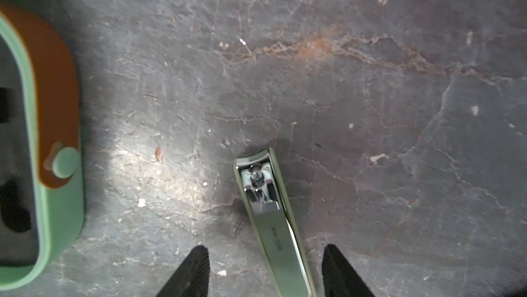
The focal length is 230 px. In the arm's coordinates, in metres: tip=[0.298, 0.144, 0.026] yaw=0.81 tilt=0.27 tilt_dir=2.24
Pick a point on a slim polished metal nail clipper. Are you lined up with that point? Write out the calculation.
Slim polished metal nail clipper: pixel (273, 226)
Spot straight below the gripper: (266, 240)
Error right in the image ≈ 0.004 m
Error up in the image ≈ 0.008 m
Image right, in the arm's axes = (cos(yaw), sin(yaw)) = (cos(0.81), sin(0.81)) = (0.689, 0.724)
Image up, in the arm's axes = (-sin(yaw), cos(yaw)) = (-0.724, 0.689)
Move = error right × image right + error up × image up = 0.004 × (0.689, 0.724) + 0.008 × (-0.724, 0.689) = (-0.003, 0.008) m
Goal = tip + move = (0.298, 0.144) + (-0.003, 0.008) = (0.295, 0.152) m
Distance to move = √((-0.003)² + 0.008²) = 0.009 m
Lined up (within 0.02 m)? 0.009 < 0.02, so yes
